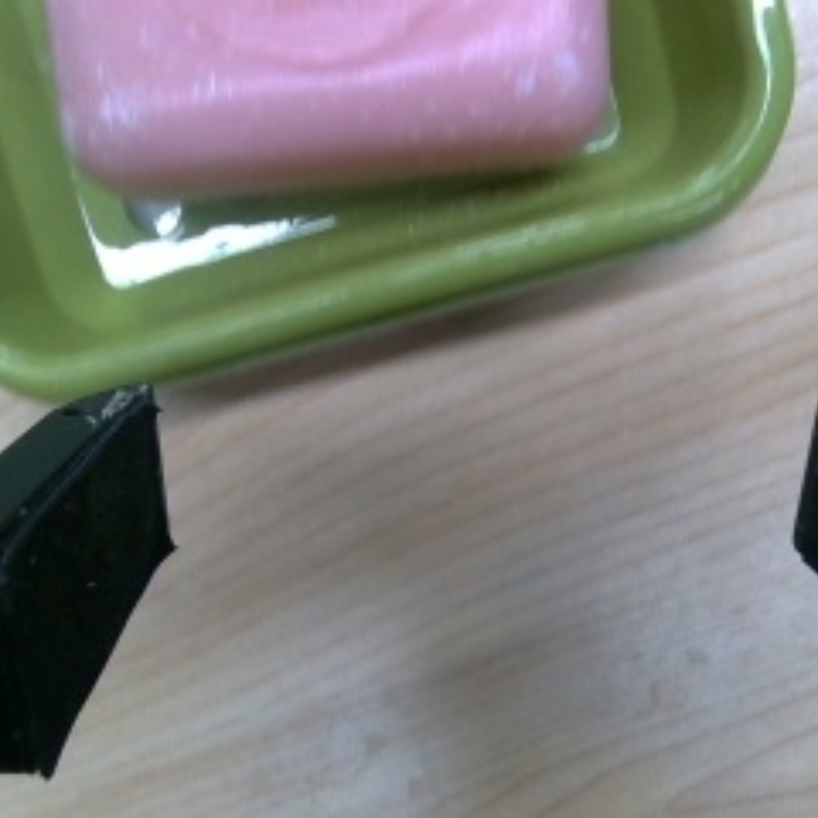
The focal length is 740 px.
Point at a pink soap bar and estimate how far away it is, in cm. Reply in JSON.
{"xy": [332, 80], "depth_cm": 9.6}
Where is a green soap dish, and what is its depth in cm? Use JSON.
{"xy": [366, 291], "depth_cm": 10.7}
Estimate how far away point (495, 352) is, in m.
0.141
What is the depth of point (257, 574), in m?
0.148
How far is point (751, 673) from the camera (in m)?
0.147
